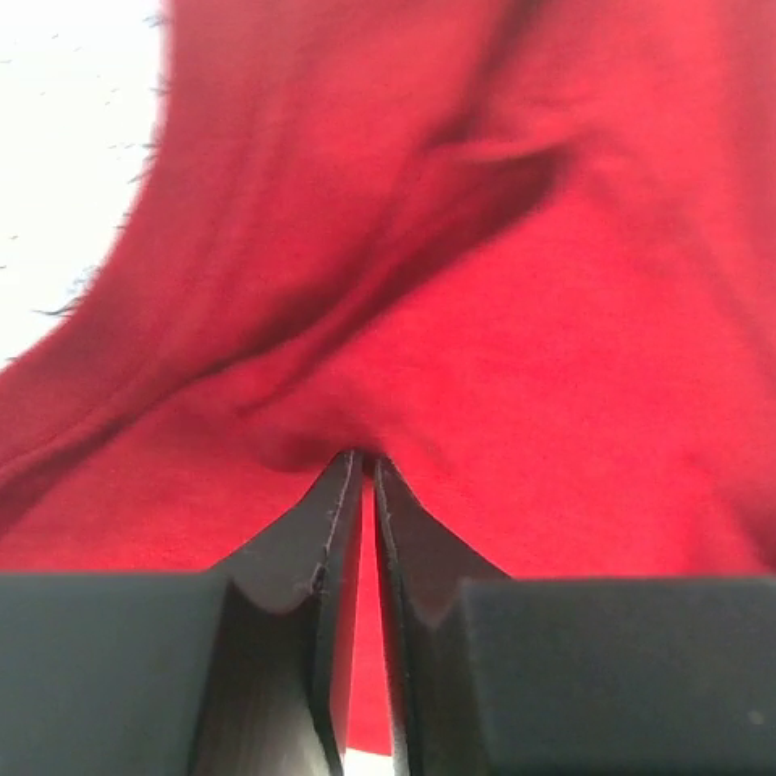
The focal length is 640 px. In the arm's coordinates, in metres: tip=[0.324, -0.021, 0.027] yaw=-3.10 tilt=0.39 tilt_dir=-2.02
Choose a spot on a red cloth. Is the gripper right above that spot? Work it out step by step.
Red cloth: at (560, 254)
Spot straight below the gripper: (358, 454)
Offset right in the image ≈ 0.046 m
Offset up in the image ≈ 0.047 m
Image right, in the arm's axes = (cos(yaw), sin(yaw)) = (cos(-3.10), sin(-3.10)) = (-0.999, -0.042)
Image up, in the arm's axes = (-sin(yaw), cos(yaw)) = (0.042, -0.999)
Move = offset right × image right + offset up × image up = 0.046 × (-0.999, -0.042) + 0.047 × (0.042, -0.999) = (-0.044, -0.049) m
Goal = tip + move = (0.324, -0.021) + (-0.044, -0.049) = (0.280, -0.070) m
Length of the move = √((-0.044)² + (-0.049)²) = 0.066 m
Lined up (within 0.02 m)? 0.066 ≥ 0.02, so no
